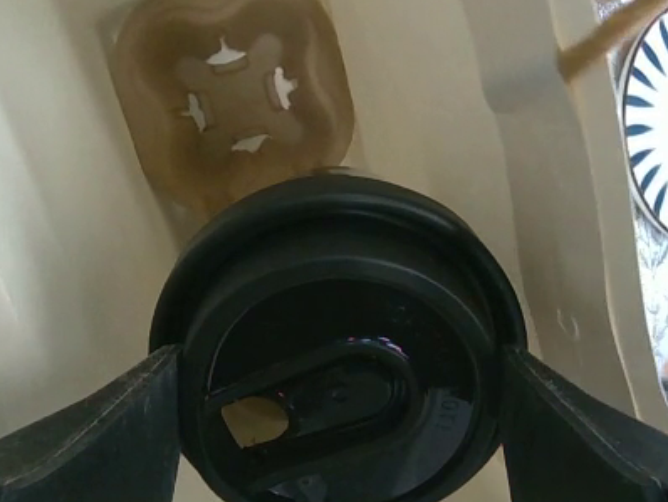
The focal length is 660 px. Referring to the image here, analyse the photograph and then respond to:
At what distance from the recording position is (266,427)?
5.85 inches

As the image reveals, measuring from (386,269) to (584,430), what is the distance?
50 millimetres

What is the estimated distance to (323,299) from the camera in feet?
0.45

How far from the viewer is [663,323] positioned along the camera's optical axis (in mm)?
542

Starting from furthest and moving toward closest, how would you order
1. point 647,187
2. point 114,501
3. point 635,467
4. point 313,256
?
point 647,187 > point 313,256 > point 114,501 > point 635,467

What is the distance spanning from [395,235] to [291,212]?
0.02 m

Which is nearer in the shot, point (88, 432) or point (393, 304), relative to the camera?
point (88, 432)

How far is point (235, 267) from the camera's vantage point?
136mm

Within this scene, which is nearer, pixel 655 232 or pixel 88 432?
pixel 88 432

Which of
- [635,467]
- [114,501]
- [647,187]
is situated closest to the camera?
[635,467]

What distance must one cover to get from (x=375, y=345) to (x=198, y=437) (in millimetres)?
42

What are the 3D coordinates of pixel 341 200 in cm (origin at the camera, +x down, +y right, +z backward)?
(-1.0, 0.2, -13.8)

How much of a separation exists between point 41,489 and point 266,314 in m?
0.07

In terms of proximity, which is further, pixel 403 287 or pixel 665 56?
pixel 665 56

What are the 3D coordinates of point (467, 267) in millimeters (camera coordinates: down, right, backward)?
(4, 29, -143)

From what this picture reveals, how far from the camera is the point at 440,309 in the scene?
13.2cm

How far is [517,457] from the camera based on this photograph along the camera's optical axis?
0.13 metres

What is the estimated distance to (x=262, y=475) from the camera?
0.14 meters

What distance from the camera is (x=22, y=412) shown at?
0.493 feet

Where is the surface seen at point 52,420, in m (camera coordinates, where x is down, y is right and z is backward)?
(0.026, -0.042, -0.099)

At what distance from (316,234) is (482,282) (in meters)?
0.04

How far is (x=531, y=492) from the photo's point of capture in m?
0.12

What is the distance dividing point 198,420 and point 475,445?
6.1 centimetres
